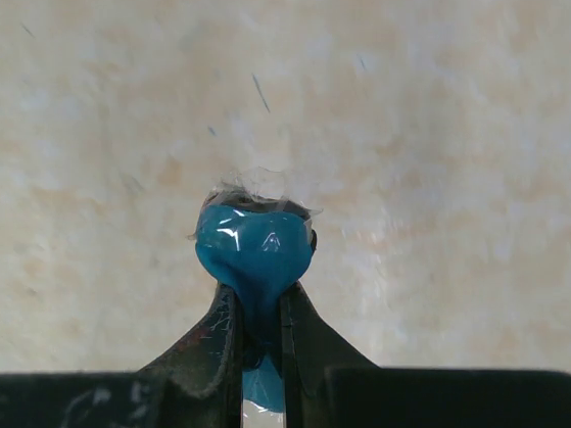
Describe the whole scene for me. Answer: A dark two-fingered gripper is holding a shiny teal item with clear, crinkly plastic at its top end. Below it is a blurry beige, mottled surface with a few small dark marks. Nothing else is lying on the surface.
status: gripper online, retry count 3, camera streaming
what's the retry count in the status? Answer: The retry count is 3.
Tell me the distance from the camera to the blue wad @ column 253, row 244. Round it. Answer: 12cm
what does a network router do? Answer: It forwards data packets between different networks, such as a home network and the internet.
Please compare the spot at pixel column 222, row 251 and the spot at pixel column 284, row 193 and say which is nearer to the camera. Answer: the spot at pixel column 222, row 251
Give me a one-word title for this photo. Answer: Grasp
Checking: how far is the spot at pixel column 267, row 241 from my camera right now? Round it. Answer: 12cm
